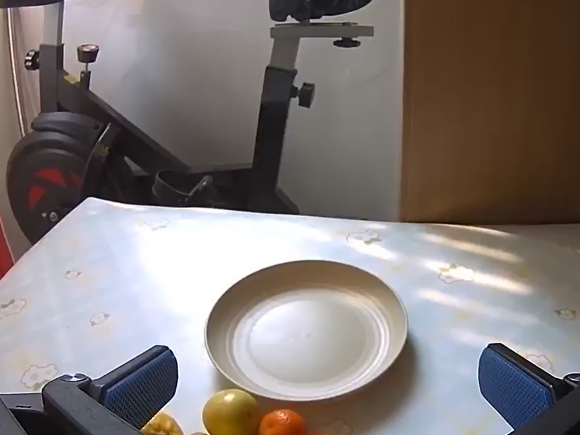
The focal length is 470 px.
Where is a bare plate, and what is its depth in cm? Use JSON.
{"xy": [306, 330], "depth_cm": 46.2}
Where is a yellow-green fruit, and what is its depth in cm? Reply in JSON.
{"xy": [230, 414], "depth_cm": 33.8}
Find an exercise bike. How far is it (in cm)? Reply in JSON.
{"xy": [78, 151], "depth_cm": 100.6}
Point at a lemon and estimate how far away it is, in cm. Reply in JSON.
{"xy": [171, 431], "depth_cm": 31.0}
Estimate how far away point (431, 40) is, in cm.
52.8
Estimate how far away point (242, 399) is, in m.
0.347
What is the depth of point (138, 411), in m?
0.104
